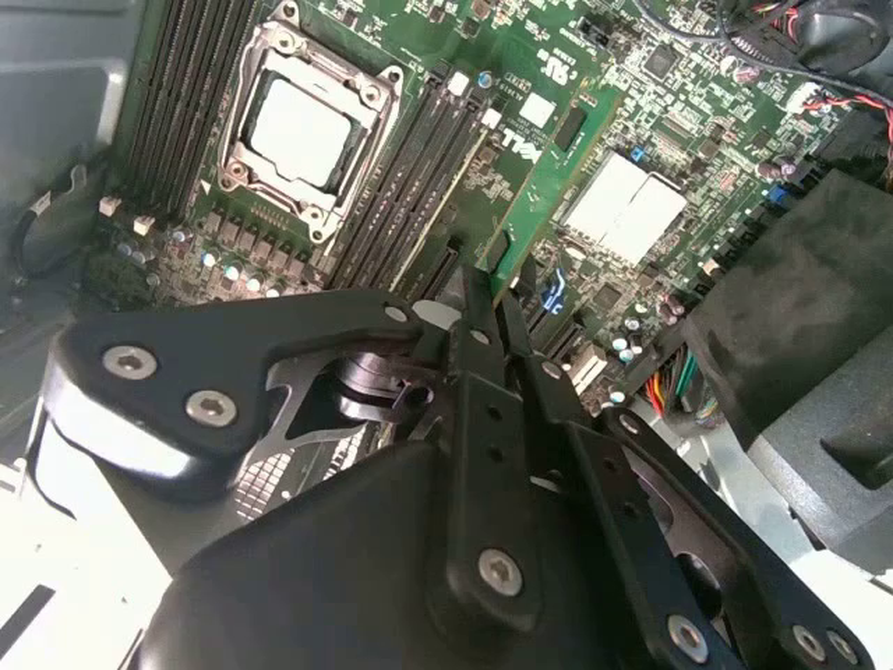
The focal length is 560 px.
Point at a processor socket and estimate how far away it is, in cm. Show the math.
Location: (311, 122)
Edges: (260, 193), (339, 57)
Apparent size = √((339 − 260)² + (193 − 57)²) = 157 px
Real size ≈ 8.2 cm
Distance from the camera = focal length × real size ÷ apparent size = 560 × 8.2 ÷ 157 = 29.2 cm
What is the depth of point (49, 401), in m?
0.071
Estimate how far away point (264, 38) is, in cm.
26.1
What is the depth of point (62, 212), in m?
0.293
